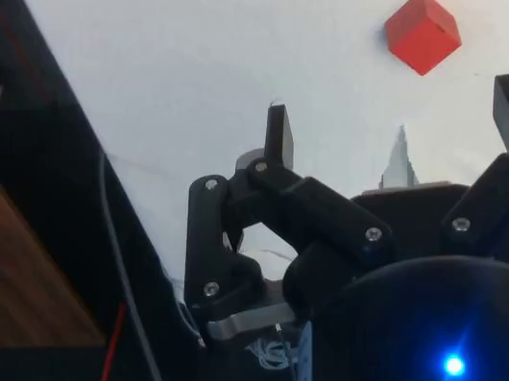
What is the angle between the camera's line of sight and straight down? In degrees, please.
48
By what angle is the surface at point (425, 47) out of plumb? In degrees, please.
87
